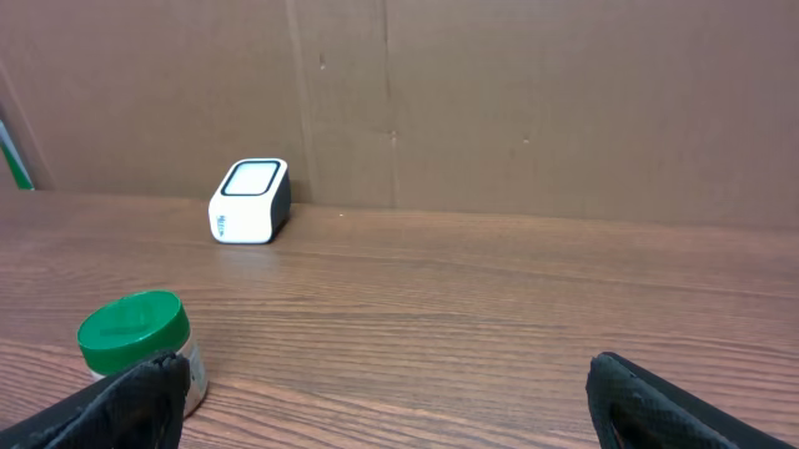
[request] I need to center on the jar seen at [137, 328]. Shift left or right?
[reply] Left
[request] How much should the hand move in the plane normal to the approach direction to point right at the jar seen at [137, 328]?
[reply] 17.8 centimeters left, 11.0 centimeters down
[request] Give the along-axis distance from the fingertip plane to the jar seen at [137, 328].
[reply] Roughly 14.8 centimeters
